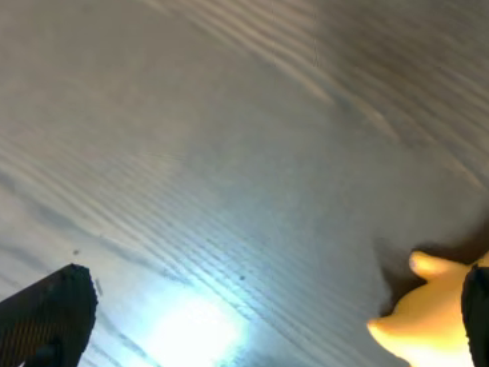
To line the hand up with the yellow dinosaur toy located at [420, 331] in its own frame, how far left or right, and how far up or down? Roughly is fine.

10 centimetres right, 16 centimetres down

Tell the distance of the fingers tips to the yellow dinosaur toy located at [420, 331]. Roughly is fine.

~22 centimetres

